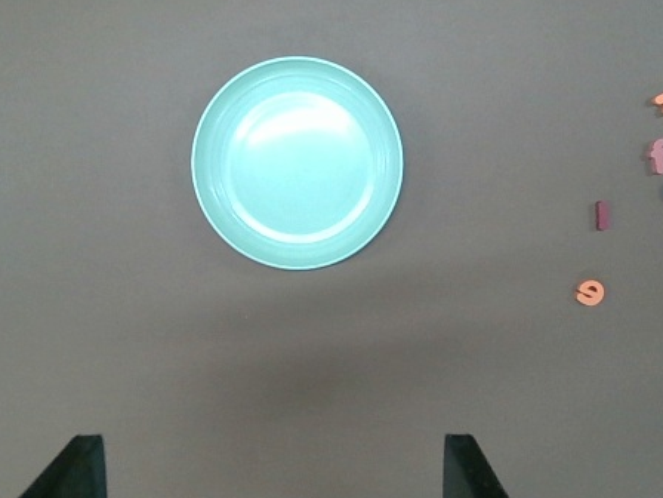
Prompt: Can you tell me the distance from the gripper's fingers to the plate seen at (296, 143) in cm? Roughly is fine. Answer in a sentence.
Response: The Euclidean distance from the gripper fingertips to the plate seen at (296, 143) is 41 cm.

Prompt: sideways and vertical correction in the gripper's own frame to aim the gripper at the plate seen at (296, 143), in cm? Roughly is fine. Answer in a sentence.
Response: In gripper coordinates, pointing the fingers straight at the plate seen at (296, 143) calls for a shift of 1 cm to the left and 11 cm up.

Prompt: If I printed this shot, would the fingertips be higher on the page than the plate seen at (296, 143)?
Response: No.

